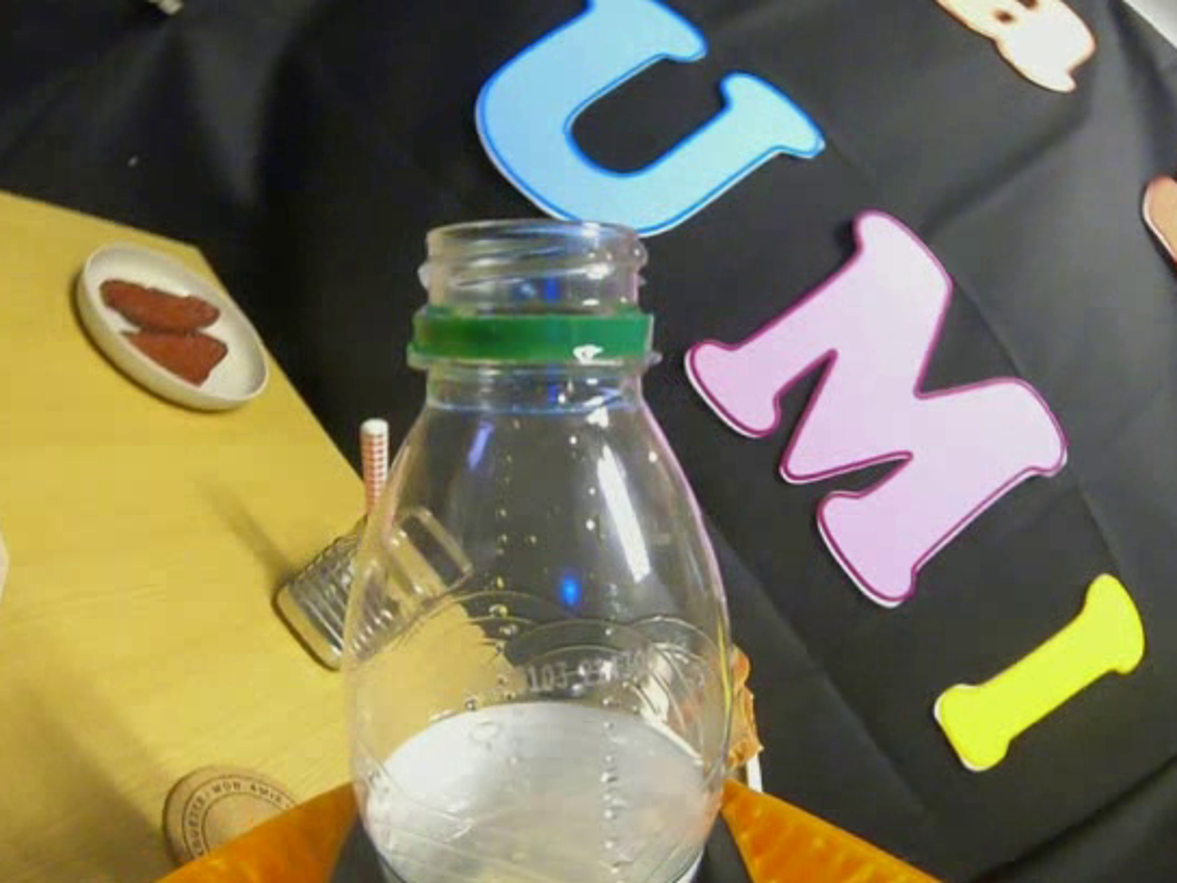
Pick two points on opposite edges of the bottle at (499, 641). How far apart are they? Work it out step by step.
Actual size ~ 5.8 cm
Opposite edges: (339, 657), (725, 621)
Apparent size = sqrt((725 - 339)**2 + (657 - 621)**2) = 388 px
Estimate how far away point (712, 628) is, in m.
0.101
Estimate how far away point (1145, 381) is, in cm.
58.4
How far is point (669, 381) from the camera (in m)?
0.666
